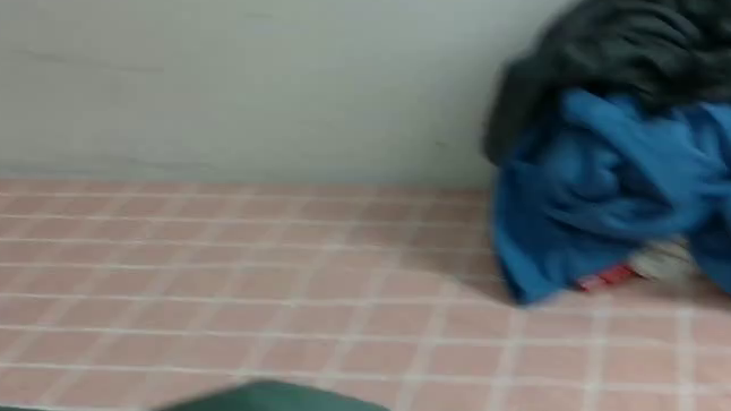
**Question:** Looking at this photo, what's the depth of point (83, 196) in inches?
**Answer:** ~33.3 inches

**Question:** Looking at this photo, what's the depth of point (302, 279) in inches?
**Answer:** ~26.7 inches

**Question:** Looking at this photo, what's the depth of point (437, 93) in inches?
**Answer:** ~30.5 inches

**Question:** Looking at this photo, what's the depth of point (203, 306) in inches?
**Answer:** ~25.7 inches

**Question:** Looking at this photo, what's the depth of point (539, 299) in inches?
**Answer:** ~24.2 inches

**Question:** Looking at this photo, what's the depth of point (500, 50) in inches?
**Answer:** ~29.4 inches

**Question:** Point (274, 129) is how far from the camera in inches?
**Answer:** ~32.5 inches

